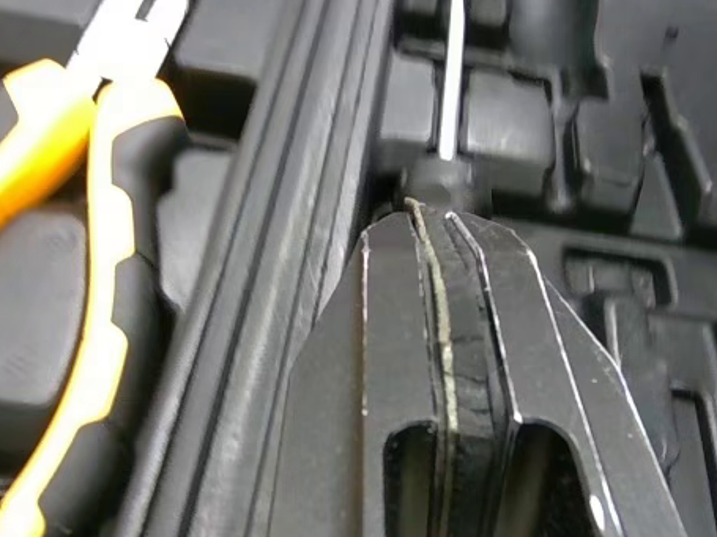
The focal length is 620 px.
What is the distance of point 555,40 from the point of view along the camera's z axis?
0.564ft

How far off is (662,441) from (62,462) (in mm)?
93

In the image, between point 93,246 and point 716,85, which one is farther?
point 716,85

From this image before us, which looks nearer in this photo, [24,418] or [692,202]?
[24,418]

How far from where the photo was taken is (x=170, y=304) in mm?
107

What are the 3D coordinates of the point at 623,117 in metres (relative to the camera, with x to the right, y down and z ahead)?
(0.064, -0.037, 0.146)

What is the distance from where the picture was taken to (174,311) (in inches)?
4.19

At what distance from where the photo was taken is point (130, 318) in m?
0.10

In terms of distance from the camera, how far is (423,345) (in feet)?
0.20

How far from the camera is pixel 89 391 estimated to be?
9.7 cm

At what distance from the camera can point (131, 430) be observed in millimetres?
97

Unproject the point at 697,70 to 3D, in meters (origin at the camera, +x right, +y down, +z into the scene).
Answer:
(0.090, -0.053, 0.158)

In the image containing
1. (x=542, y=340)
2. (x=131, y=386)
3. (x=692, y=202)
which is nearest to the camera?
(x=542, y=340)

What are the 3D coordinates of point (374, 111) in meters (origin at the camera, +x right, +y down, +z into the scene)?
(0.003, -0.033, 0.130)

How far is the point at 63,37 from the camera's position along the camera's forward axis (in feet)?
0.45

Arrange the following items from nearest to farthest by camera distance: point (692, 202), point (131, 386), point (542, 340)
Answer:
1. point (542, 340)
2. point (131, 386)
3. point (692, 202)

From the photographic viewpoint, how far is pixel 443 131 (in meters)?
0.14

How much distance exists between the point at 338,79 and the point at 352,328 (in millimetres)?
81

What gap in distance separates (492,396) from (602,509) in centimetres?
1.3

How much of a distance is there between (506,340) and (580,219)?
84mm

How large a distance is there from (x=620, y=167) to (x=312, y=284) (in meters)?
0.08

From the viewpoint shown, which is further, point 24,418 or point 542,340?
point 24,418
